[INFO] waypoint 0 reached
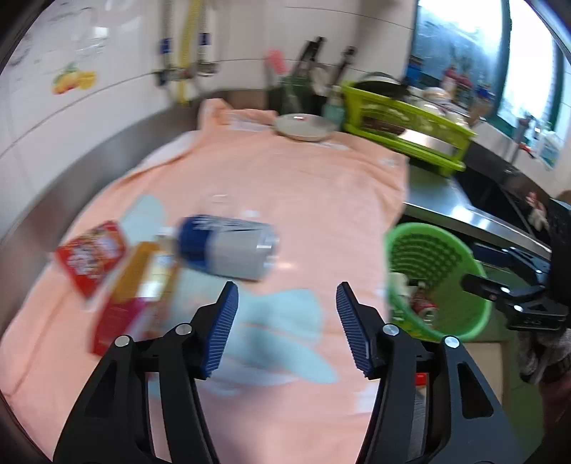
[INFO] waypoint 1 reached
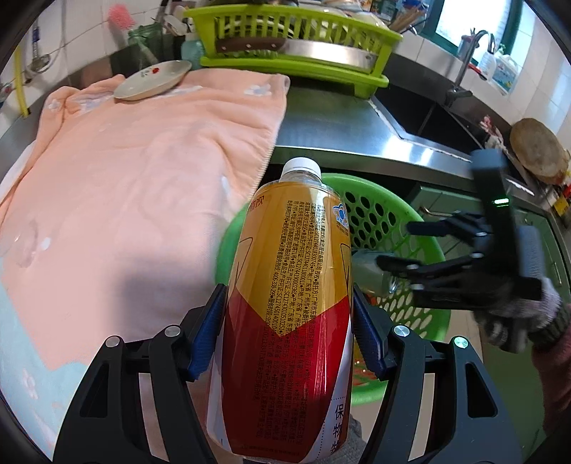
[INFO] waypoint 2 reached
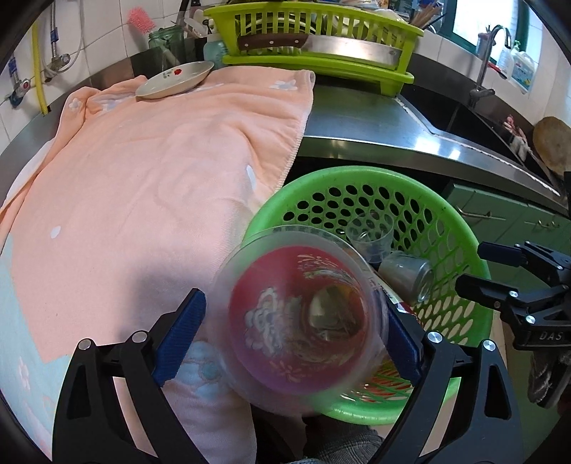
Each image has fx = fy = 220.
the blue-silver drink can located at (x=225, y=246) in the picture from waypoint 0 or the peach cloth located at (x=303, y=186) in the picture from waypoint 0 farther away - the peach cloth
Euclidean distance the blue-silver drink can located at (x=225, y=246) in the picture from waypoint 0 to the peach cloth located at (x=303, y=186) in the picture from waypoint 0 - 0.23 m
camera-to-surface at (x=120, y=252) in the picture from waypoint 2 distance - 0.13 m
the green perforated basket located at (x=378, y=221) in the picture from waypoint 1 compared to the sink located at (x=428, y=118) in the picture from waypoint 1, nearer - the green perforated basket
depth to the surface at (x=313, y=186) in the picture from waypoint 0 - 0.40 m
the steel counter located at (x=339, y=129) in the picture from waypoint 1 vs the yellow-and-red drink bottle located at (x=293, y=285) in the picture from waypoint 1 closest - the yellow-and-red drink bottle
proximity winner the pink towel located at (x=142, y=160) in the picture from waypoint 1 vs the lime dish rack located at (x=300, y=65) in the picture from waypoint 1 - the pink towel
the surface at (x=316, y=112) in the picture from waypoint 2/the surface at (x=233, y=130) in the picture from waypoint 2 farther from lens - the surface at (x=316, y=112) in the picture from waypoint 2
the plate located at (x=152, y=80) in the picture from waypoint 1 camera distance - 0.34 m
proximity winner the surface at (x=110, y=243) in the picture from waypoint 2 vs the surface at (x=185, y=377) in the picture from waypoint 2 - the surface at (x=185, y=377) in the picture from waypoint 2
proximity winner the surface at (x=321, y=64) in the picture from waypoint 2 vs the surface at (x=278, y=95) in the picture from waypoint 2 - the surface at (x=278, y=95) in the picture from waypoint 2
